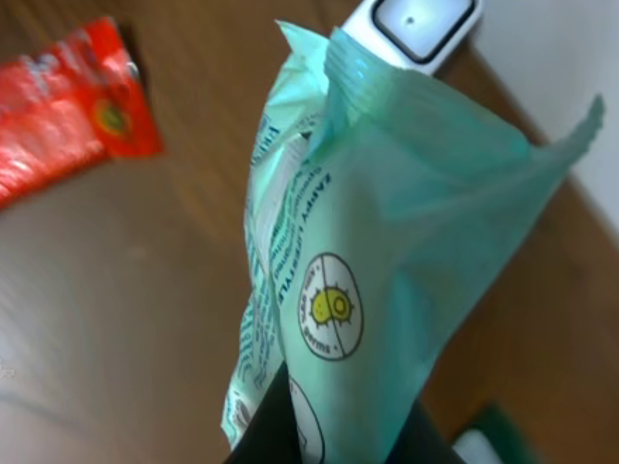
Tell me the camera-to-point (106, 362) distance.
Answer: 38.4cm
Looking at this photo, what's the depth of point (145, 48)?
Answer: 40.6cm
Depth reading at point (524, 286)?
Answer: 50.1cm
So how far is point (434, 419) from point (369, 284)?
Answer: 44.9cm
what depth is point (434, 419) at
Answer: 46.1cm
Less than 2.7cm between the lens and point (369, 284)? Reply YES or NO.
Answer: NO
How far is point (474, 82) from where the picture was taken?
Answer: 50.0cm
